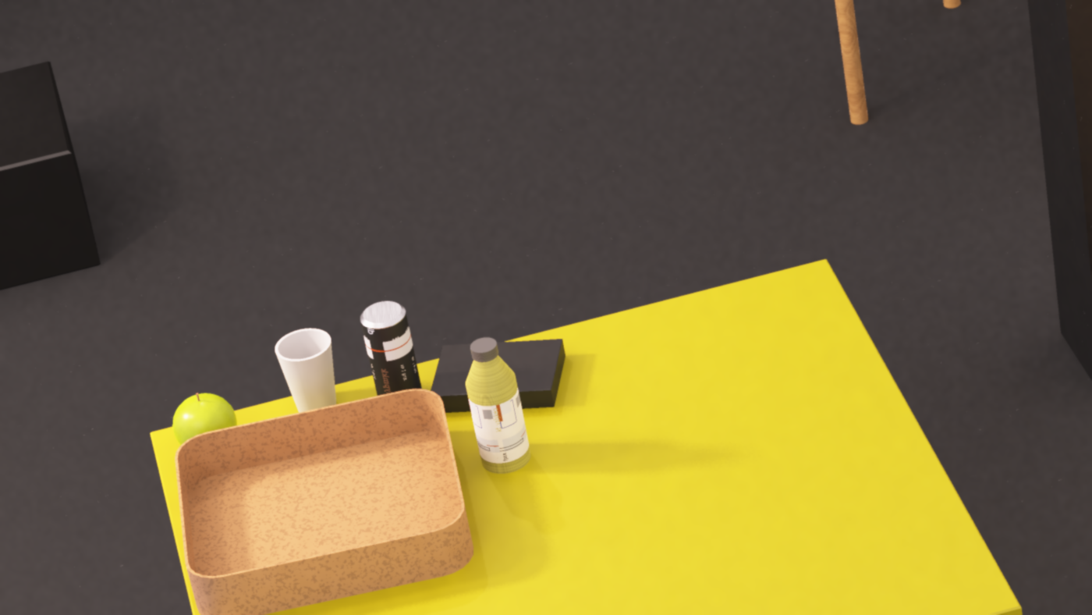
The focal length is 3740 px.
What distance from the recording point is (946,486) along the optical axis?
408.4 cm

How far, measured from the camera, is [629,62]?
6.252m

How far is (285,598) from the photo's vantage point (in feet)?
13.381

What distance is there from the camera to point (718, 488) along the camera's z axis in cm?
414.7

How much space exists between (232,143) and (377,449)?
2.003 m

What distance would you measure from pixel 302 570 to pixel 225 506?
0.761ft

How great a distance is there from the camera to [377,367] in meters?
4.326

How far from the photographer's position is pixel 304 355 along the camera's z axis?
4403 mm

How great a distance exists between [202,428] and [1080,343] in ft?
4.958

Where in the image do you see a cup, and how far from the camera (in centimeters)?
(308, 367), 434.5 centimeters

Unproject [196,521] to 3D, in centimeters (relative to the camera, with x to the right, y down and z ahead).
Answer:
(-39.8, 24.3, 424.7)

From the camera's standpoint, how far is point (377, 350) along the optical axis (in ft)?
14.135

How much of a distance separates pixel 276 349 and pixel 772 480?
62.4 centimetres

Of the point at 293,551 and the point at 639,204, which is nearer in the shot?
the point at 293,551

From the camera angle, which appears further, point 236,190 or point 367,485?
point 236,190

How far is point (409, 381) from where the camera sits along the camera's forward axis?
14.229ft

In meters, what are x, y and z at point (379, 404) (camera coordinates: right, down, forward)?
(-0.192, 0.112, 4.300)

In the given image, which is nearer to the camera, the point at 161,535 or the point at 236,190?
the point at 161,535

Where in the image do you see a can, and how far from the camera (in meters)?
[390,348], 4.304 meters
